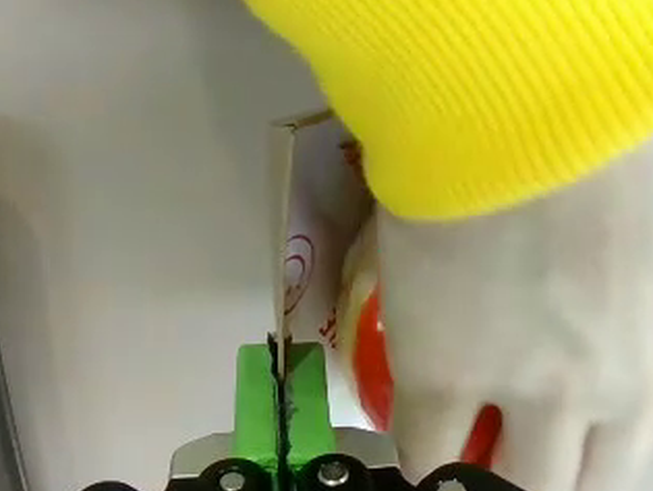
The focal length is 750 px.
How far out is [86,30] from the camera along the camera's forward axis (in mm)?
301

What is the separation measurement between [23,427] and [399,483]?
0.305m

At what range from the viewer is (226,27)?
1.018 ft

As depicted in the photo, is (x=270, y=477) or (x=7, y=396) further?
(x=7, y=396)

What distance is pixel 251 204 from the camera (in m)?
0.337

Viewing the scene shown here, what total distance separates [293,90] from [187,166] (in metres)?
0.058

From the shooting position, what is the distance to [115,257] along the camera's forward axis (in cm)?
33.6

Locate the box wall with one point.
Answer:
(299,212)

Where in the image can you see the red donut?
[370,353]

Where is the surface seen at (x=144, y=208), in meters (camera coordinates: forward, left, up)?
(0.331, 0.082, 0.016)

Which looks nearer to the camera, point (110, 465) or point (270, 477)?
point (270, 477)

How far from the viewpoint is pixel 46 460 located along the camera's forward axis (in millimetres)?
367

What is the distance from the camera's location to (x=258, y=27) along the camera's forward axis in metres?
0.312

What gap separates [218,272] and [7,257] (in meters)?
0.100

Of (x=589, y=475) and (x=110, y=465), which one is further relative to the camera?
(x=110, y=465)

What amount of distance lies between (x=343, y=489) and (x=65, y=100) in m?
0.256

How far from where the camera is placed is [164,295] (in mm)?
346

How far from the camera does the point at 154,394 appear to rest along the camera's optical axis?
0.362 metres

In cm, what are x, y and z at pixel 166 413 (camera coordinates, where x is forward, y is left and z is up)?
(36.7, 7.9, -8.6)
